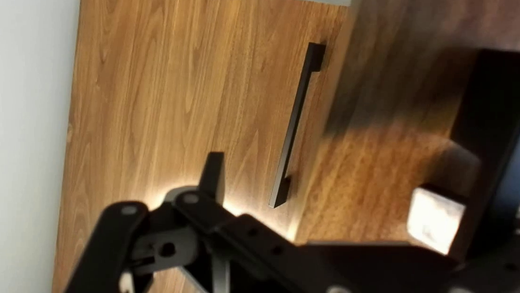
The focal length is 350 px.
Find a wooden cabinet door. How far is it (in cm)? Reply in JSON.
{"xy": [174, 94], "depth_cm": 58.1}
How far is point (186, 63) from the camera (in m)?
0.562
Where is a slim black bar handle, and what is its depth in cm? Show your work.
Location: (296, 123)
Opposite edges: (277, 207), (317, 43)
Size in the image = √((317 − 277)² + (207 − 43)²) = 169 px
Physical size ≈ 21.8 cm
Depth = focal length × physical size / size in the image = 350 × 21.8 / 169 = 45.1 cm
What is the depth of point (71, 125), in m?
0.749
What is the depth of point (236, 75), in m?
0.511
